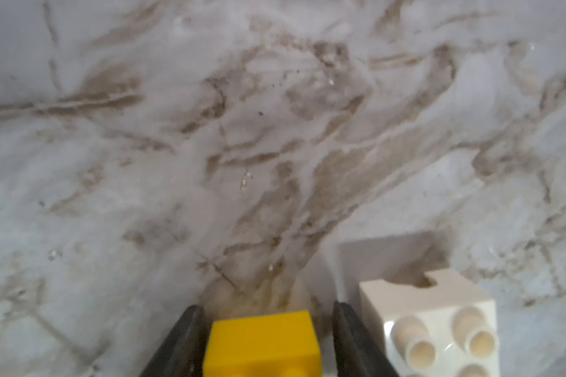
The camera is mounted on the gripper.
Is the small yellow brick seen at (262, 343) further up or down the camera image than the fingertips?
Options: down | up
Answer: down
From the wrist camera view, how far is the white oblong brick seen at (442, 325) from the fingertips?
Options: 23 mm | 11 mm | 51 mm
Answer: 51 mm
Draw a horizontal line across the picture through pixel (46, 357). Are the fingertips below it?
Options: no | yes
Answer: no
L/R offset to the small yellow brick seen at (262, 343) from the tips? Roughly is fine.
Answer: left: 2 mm
